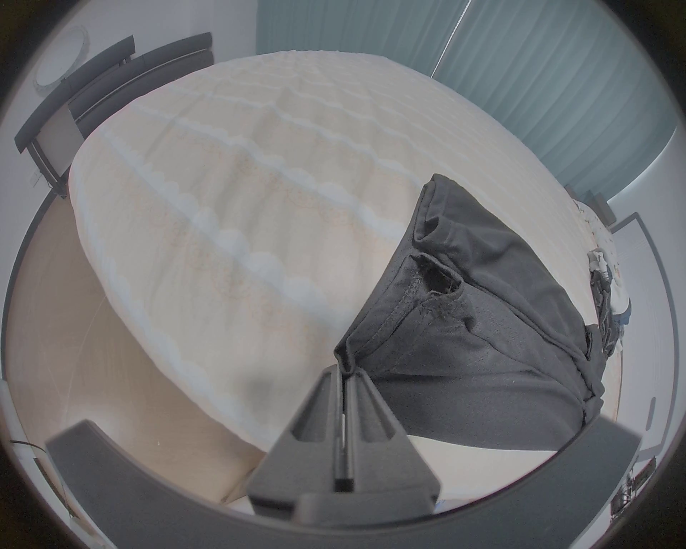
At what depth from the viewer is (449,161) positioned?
20.8cm

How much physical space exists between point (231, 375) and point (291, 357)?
3.4cm

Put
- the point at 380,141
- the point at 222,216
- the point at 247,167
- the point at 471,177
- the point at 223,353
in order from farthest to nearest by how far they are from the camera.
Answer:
the point at 471,177
the point at 380,141
the point at 247,167
the point at 222,216
the point at 223,353

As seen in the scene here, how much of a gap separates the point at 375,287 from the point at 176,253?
0.129 meters

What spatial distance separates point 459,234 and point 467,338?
2.91 inches

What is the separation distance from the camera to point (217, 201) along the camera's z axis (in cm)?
11.2

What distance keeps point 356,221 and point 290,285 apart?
0.066m

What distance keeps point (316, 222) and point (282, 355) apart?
8.7 centimetres

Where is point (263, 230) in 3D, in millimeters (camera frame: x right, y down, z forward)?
(-51, -29, 113)

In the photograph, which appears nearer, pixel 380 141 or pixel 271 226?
pixel 271 226

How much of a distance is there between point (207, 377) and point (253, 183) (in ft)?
0.437

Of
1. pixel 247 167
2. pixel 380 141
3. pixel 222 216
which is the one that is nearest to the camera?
pixel 222 216

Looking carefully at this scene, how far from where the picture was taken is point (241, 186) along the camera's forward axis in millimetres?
121

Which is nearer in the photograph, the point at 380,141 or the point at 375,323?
the point at 375,323

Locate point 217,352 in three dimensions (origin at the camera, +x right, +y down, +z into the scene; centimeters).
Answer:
(-6.7, 4.1, 8.3)

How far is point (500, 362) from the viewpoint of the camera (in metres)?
0.113

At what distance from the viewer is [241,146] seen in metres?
0.136

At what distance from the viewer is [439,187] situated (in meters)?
0.137

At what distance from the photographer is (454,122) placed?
30.1cm

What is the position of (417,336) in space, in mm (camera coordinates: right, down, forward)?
(47, 39, 108)

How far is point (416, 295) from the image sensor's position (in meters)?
0.111

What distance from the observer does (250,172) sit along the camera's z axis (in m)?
0.128
